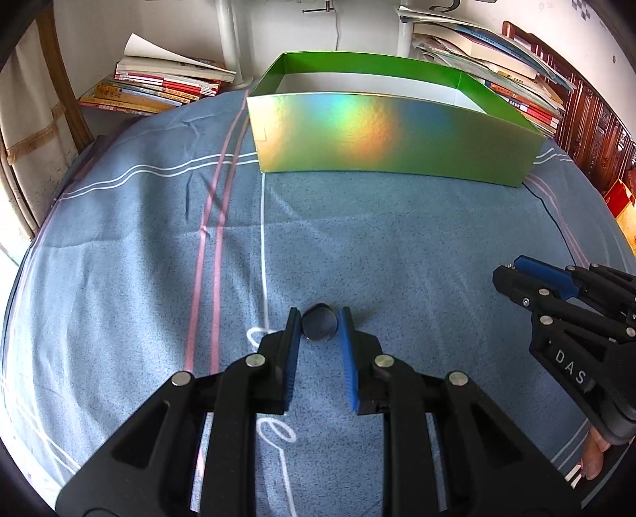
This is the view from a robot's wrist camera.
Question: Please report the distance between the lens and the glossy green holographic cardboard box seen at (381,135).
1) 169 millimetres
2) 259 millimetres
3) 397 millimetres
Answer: 1

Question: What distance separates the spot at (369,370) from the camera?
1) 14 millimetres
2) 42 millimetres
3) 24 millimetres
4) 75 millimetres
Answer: 4

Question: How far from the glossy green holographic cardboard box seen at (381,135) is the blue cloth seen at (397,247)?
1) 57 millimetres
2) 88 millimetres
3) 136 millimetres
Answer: 2

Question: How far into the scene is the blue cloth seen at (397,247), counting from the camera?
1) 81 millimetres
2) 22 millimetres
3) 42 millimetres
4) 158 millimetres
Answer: 4

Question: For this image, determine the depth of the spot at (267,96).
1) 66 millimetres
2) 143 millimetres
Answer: 2

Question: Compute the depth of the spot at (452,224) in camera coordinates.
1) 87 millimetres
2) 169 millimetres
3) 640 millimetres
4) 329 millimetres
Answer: 2

